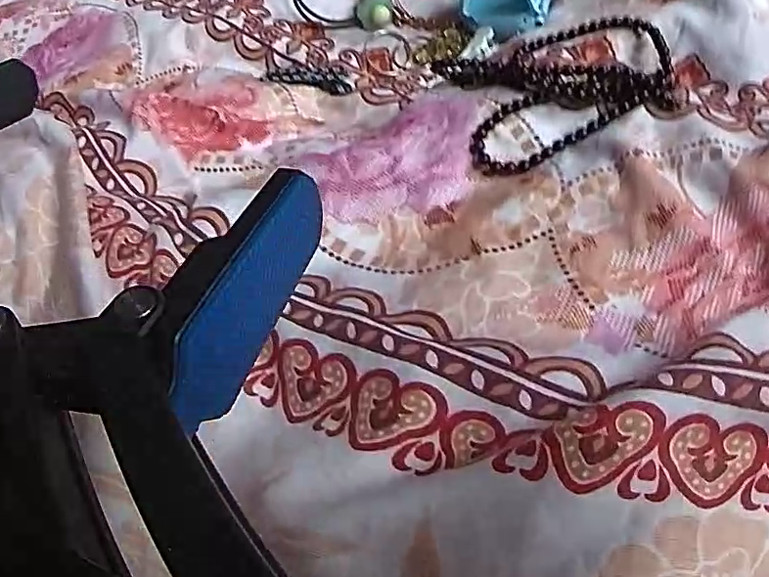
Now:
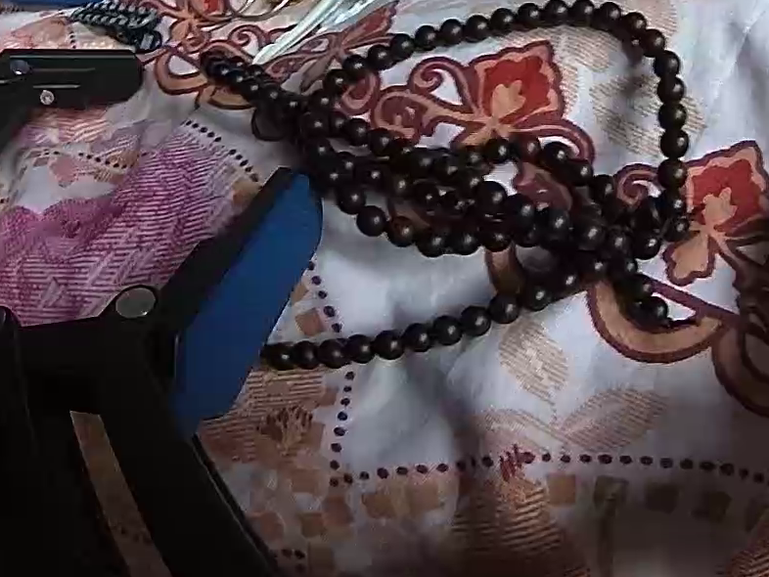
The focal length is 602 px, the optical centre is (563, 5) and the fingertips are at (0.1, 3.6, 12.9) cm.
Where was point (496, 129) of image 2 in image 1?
[589, 66]
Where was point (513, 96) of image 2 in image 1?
[594, 53]
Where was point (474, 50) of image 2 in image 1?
[570, 42]
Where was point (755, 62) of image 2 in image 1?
[689, 30]
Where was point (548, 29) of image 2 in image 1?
[600, 31]
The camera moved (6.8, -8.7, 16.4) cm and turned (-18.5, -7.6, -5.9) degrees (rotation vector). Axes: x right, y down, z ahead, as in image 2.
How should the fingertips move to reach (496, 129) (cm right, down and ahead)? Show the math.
In image 1: (589, 66)
Lens distortion: small
Without the rotation = (589, 66) rotated by (18.5, 7.6, 5.9) degrees = (675, -125)
Shift in y = -125 - 129 = -254 px
Pixels from centre = -125 - 5 = -130 px
Depth = (focal length * move down - pixels from centre * move ahead) / shift = (602 * (-8.7) - (-130) * 16.4) / (-254) = (-5237.4 - (-2132)) / (-254) = -3105.4 / (-254) = 12.2 cm
Right of the camera = (x - centre x) * depth / focal length = (496 - 563) * 12.2 / 602 = -1.4 cm
Down from the camera = (y - centre y) * depth / focal length = (129 - 5) * 12.2 / 602 = 2.5 cm
From the fingertips = (right, down, depth) - fingertips = (-1.4, 2.5, 12.2) - (0.1, 3.6, 12.9) = (-1.5, -1.1, -0.7) cm
Between the fingers? maybe
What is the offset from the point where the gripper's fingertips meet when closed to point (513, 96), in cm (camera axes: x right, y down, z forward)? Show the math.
In image 1: (594, 53)
Lens distortion: small
Without the rotation = (594, 53) rotated by (18.5, 7.6, 5.9) degrees = (683, -138)
Shift in y = -138 - 96 = -234 px
Pixels from centre = -138 - 5 = -143 px
Depth = (focal length * move down - pixels from centre * move ahead) / shift = (602 * (-8.7) - (-143) * 16.4) / (-234) = (-5237.4 - (-2345.2)) / (-234) = -2892.2 / (-234) = 12.4 cm
Right of the camera = (x - centre x) * depth / focal length = (513 - 563) * 12.4 / 602 = -1.0 cm
Down from the camera = (y - centre y) * depth / focal length = (96 - 5) * 12.4 / 602 = 1.9 cm
From the fingertips = (right, down, depth) - fingertips = (-1.0, 1.9, 12.4) - (0.1, 3.6, 12.9) = (-1.1, -1.7, -0.5) cm
Between the fingers? no
